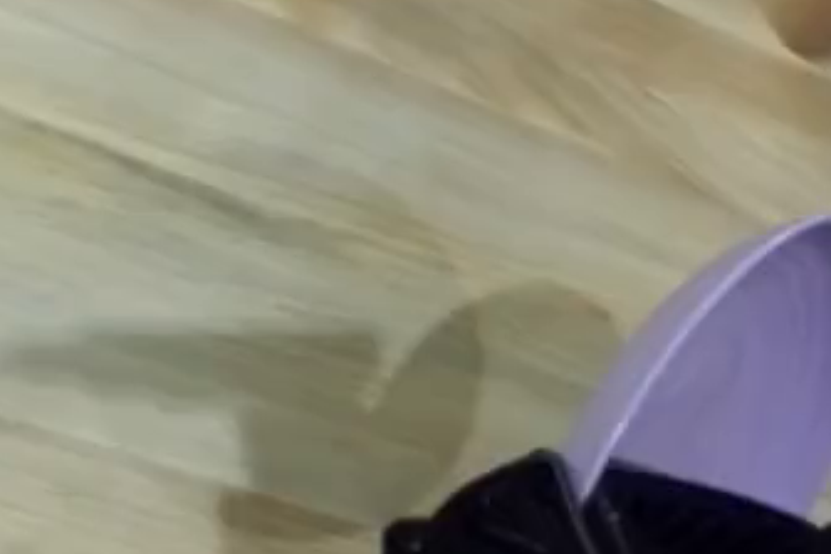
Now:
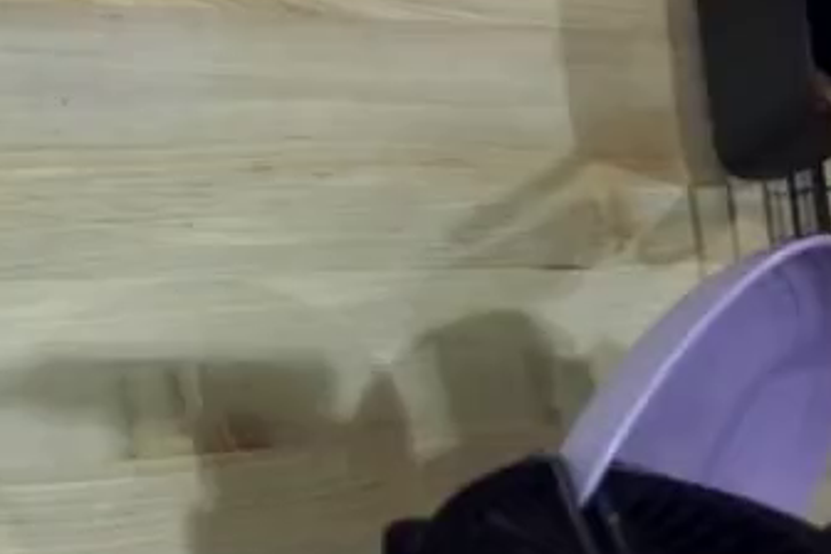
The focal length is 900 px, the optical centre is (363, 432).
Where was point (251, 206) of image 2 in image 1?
[579, 342]
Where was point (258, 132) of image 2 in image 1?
[610, 278]
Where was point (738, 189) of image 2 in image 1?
out of view
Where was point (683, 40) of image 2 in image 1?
out of view
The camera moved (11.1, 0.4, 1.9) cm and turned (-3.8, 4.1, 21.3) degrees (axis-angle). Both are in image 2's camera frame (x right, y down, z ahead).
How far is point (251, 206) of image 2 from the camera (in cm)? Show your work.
Match in image 1: (579, 342)
Lens distortion: small
Corrected for the turn = (579, 342) rotated by (3.8, -4.1, -21.3) degrees = (457, 223)
Parallax in x = 457 − 251 = 206 px
Pixels from centre = 457 − 363 = 94 px
Depth = (focal length × move right − pixels from centre × move ahead) / parallax = (900 × 11.1 − 94 × 1.9) / 206 = (9990 − 178.6) / 206 = 9811.4 / 206 = 47.6 cm
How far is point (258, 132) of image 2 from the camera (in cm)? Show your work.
Match in image 1: (610, 278)
Lens distortion: small
Corrected for the turn = (610, 278) rotated by (3.8, -4.1, -21.3) degrees = (463, 152)
Parallax in x = 463 − 258 = 205 px
Pixels from centre = 463 − 363 = 100 px
Depth = (focal length × move right − pixels from centre × move ahead) / parallax = (900 × 11.1 − 100 × 1.9) / 205 = (9990 − 190) / 205 = 9800 / 205 = 47.8 cm
